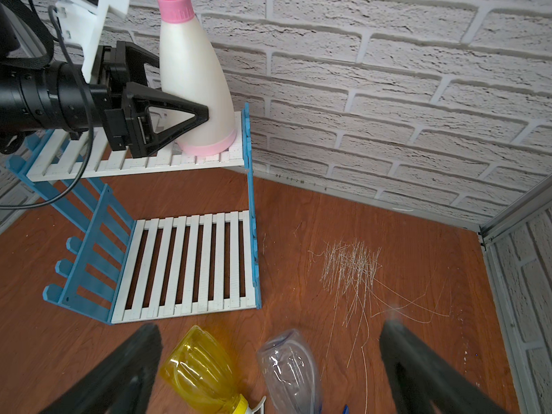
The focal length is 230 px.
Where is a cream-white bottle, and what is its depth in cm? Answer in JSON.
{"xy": [193, 79], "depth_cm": 24.7}
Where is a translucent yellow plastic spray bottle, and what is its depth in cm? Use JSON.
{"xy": [198, 370], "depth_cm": 35.3}
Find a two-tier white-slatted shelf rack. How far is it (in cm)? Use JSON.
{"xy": [124, 243], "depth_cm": 52.2}
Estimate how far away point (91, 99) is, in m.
0.21
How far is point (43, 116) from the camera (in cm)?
22.6
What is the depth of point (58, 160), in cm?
32.1
